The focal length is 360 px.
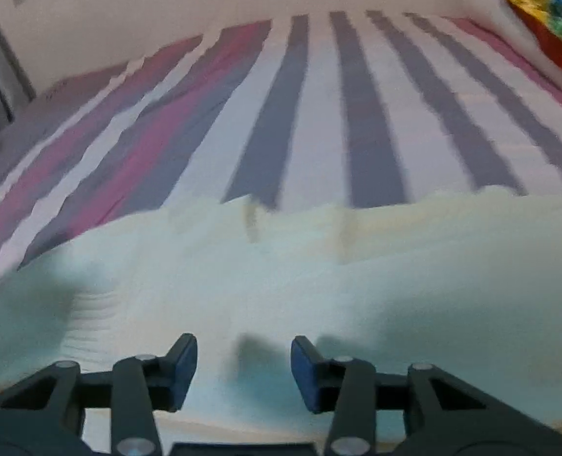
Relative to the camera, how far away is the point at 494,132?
0.323m

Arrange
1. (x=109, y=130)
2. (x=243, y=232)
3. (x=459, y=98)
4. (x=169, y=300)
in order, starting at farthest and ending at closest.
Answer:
(x=109, y=130)
(x=459, y=98)
(x=243, y=232)
(x=169, y=300)

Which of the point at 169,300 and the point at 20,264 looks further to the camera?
the point at 20,264

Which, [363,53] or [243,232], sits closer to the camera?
[243,232]

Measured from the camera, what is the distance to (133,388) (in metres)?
0.073

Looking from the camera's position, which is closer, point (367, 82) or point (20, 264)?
point (20, 264)

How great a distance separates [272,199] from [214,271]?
0.279 feet

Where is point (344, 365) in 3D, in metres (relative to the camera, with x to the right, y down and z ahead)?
(0.018, 0.038, 0.095)

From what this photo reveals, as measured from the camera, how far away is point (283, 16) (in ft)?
3.006

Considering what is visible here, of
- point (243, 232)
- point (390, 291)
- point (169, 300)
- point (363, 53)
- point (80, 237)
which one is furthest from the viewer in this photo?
point (363, 53)

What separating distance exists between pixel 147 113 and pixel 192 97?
0.075 meters

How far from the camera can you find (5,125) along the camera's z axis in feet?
3.222

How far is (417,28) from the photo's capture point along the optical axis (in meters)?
0.686

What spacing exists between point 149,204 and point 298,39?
0.564 meters

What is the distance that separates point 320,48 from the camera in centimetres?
62.2

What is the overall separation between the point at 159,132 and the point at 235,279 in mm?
303

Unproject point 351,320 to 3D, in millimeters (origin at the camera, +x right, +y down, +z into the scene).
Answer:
(39, 50, 191)

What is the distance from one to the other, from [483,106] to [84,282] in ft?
1.495

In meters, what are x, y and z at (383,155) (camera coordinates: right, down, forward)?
(0.093, -0.066, 0.313)

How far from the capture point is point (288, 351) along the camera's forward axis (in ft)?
0.599

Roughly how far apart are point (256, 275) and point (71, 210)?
24.3cm

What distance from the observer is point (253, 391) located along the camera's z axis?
0.551 ft

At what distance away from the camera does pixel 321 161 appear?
32.0 cm
